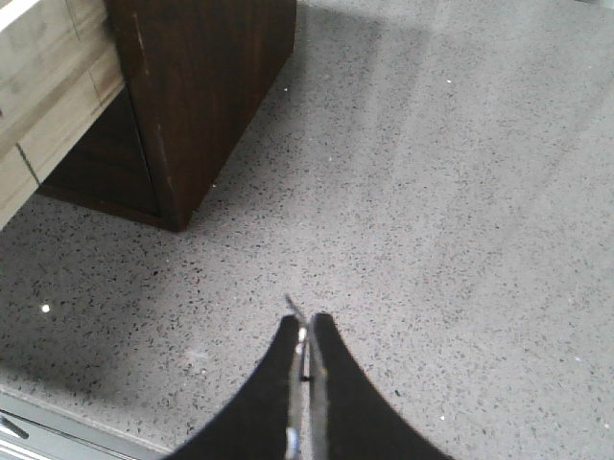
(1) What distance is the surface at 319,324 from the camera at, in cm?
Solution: 10.7 cm
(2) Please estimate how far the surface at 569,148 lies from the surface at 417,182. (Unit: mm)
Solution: 150 mm
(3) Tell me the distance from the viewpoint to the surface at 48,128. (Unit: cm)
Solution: 18.5 cm
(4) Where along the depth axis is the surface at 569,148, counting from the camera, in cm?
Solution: 41.2 cm
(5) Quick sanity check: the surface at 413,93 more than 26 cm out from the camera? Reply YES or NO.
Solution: YES
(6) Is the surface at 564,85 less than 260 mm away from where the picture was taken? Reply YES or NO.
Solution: NO
